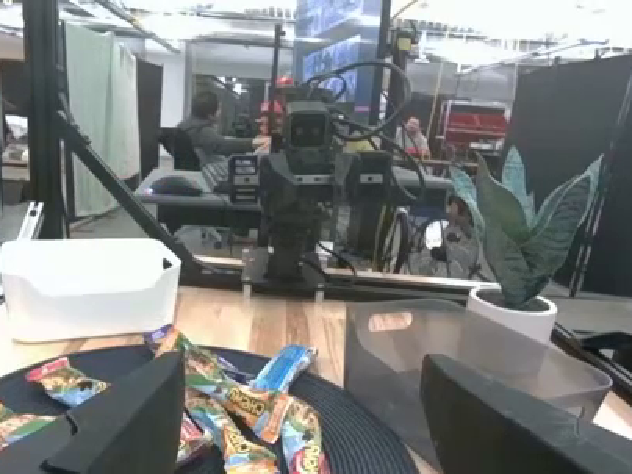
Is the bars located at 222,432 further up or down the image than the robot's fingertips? down
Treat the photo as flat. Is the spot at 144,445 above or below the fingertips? below
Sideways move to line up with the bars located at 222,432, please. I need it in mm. 35 millimeters to the left
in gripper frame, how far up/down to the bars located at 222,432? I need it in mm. 177 millimeters down
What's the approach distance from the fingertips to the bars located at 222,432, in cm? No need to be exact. 22 centimeters
